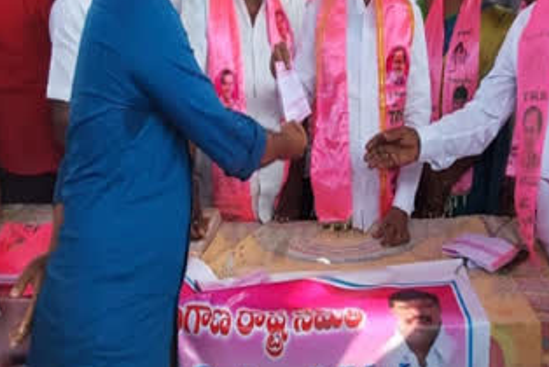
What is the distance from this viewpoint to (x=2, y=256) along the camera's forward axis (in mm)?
2434

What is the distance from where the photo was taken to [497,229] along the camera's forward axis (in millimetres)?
2590

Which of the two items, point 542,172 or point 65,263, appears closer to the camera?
point 65,263

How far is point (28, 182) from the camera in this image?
10.6 feet

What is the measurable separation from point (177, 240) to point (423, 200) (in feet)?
5.58

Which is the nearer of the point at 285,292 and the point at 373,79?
the point at 285,292

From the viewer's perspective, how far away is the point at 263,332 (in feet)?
7.02

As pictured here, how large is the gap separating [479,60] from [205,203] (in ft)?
4.46

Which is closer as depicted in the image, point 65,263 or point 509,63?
point 65,263

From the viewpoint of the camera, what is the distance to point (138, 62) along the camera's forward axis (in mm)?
1637

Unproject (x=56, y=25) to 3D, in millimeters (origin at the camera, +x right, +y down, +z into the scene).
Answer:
(-822, -603, 2796)

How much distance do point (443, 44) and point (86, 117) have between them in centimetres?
218

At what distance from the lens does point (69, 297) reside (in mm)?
1716

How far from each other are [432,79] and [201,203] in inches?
49.2

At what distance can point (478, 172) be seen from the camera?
334cm

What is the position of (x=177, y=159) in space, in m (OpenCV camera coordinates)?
(-0.23, -0.06, 1.79)

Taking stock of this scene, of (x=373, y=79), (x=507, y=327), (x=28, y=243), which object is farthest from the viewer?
(x=373, y=79)

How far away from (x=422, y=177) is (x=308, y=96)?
620 millimetres

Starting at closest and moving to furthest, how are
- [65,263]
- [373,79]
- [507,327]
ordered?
1. [65,263]
2. [507,327]
3. [373,79]

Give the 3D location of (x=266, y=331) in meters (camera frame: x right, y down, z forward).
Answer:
(-0.02, 0.41, 2.14)

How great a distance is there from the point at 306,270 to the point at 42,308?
877 mm

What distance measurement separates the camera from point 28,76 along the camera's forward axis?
310cm

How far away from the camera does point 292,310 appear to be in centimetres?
214
